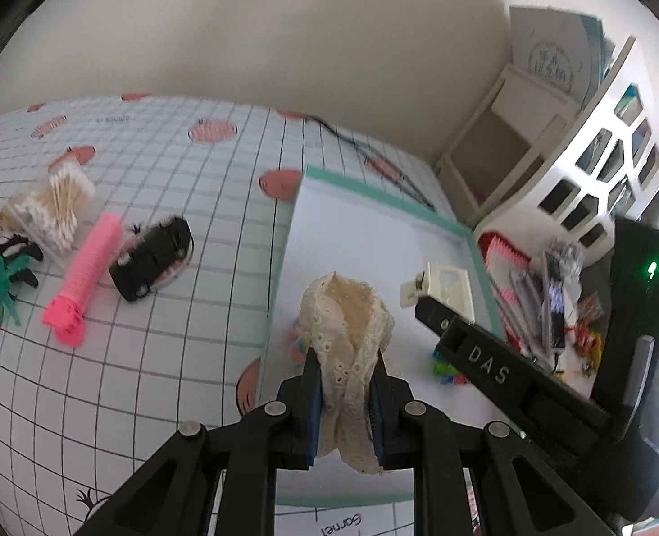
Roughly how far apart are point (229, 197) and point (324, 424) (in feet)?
0.751

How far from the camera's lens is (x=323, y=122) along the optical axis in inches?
16.59

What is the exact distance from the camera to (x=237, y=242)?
0.228m

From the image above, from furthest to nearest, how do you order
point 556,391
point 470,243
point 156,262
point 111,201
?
point 470,243 → point 111,201 → point 156,262 → point 556,391

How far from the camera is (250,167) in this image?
29.5cm

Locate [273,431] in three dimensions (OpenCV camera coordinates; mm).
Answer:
(-16, 45, 66)

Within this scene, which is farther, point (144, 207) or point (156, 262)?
point (144, 207)

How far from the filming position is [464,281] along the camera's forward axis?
0.610 feet

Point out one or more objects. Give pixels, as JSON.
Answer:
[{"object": "green-and-black bow", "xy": [9, 268]}, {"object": "cream lace scrunchie", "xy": [344, 318]}, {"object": "pink roller", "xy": [87, 268]}]

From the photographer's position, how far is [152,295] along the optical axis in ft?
0.569

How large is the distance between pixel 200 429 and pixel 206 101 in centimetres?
47.0

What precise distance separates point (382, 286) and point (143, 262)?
0.202 metres

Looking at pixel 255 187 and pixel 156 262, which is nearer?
pixel 156 262

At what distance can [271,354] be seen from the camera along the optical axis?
0.179 metres

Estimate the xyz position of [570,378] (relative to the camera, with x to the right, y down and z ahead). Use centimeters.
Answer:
(41.0, 18.0, 30.7)

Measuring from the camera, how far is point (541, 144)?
1.018 feet

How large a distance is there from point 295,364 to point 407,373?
94 millimetres

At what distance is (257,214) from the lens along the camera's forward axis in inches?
10.09
